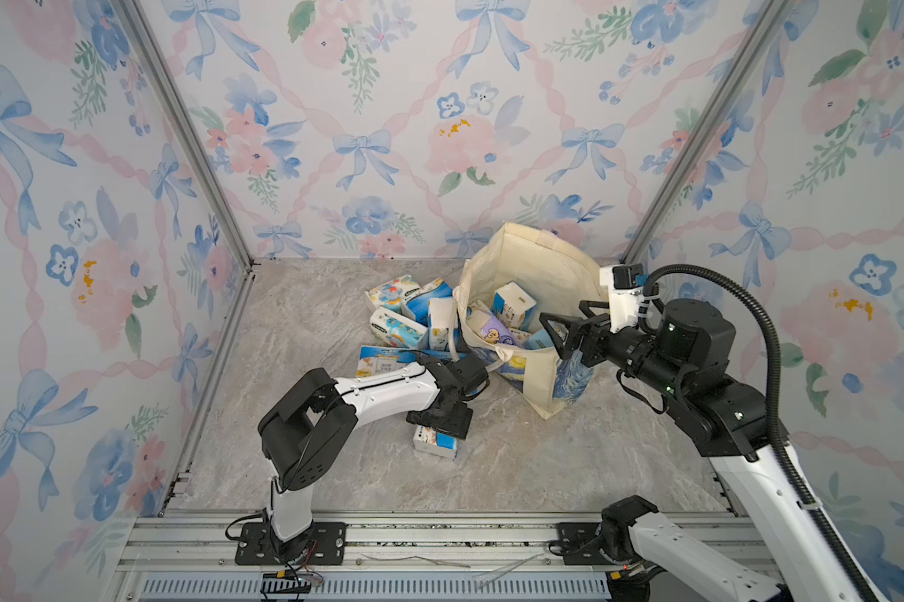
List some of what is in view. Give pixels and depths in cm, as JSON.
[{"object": "purple tissue pack", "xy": [497, 332], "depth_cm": 81.9}, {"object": "blue white tissue pack", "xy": [510, 302], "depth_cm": 97.7}]
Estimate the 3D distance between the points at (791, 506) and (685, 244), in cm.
79.9
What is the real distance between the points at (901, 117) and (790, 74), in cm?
25.1
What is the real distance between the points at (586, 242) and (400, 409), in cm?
90.9
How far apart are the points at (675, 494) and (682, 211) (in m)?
0.690
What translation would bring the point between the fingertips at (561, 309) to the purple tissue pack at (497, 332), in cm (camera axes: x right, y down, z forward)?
-6.9, 5.0, 17.3
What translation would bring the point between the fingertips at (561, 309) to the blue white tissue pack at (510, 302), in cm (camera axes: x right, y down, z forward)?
-0.5, -1.0, 33.1
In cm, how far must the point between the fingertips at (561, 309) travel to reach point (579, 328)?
10.7
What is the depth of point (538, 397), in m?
0.858
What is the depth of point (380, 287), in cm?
109.9
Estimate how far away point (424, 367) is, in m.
0.631
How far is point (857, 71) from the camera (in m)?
0.623
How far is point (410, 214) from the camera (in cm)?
114.9
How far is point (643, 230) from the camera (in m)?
1.155
